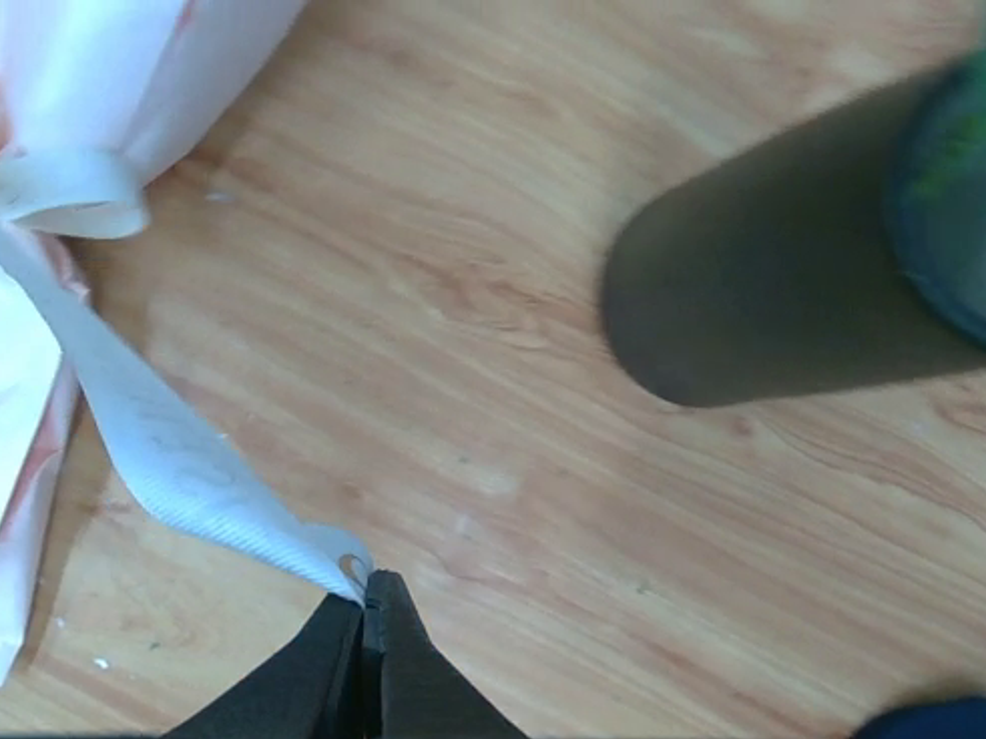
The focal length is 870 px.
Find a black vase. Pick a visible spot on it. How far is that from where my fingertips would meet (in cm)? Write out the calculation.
Where the fingertips would meet: at (373, 590), depth ≈ 14.9 cm
Black vase: at (814, 276), depth ≈ 22.0 cm
Forward = object depth - fingertip depth = 22.0 - 14.9 = 7.1 cm
Right of the fingertips ≈ 11.0 cm
Down from the fingertips ≈ -7.1 cm
Distance = sqrt(forward^2 + right^2 + down^2) = sqrt(7.1^2 + 11.0^2 + (-7.1)^2) = 14.9 cm
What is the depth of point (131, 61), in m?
0.310
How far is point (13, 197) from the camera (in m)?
0.325
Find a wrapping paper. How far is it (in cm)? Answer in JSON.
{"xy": [11, 79], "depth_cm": 31.7}
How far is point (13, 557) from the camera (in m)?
0.363
